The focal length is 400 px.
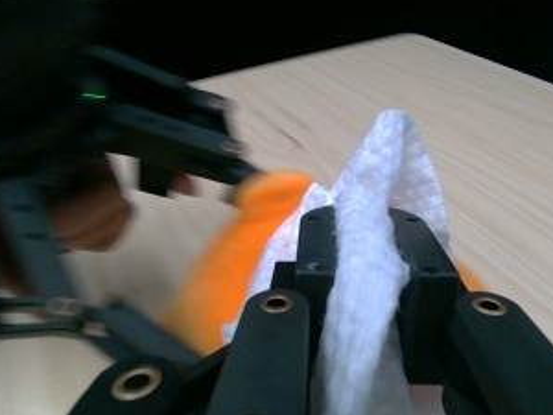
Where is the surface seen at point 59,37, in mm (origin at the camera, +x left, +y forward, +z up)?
(70, 139, 56)

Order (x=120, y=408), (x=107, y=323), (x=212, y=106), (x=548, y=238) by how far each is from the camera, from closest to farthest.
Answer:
1. (x=120, y=408)
2. (x=107, y=323)
3. (x=212, y=106)
4. (x=548, y=238)

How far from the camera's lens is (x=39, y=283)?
11.7cm

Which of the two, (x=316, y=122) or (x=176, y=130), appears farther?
(x=316, y=122)

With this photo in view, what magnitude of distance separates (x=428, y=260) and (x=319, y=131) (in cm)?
32.9

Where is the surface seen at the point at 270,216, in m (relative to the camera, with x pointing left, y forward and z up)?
(0.002, 0.141, -0.003)

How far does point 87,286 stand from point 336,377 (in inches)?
9.13

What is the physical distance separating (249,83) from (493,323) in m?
0.464

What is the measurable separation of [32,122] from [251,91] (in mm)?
351

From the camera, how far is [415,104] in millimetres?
428

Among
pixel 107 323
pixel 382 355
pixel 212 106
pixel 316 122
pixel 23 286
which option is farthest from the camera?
pixel 316 122

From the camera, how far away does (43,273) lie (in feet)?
0.391

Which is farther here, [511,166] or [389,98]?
[389,98]

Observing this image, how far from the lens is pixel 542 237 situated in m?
0.262

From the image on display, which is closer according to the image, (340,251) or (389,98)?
(340,251)

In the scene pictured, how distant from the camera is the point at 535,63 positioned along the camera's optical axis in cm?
136.0

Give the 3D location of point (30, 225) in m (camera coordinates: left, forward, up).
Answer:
(0.072, 0.126, -0.005)

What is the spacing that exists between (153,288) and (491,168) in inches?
11.12

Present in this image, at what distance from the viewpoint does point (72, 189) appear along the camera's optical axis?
175mm

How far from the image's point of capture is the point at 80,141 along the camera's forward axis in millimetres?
153

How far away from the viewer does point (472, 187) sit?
0.310 meters

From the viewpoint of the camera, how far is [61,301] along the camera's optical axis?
116mm

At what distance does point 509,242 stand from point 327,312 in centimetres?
24.1
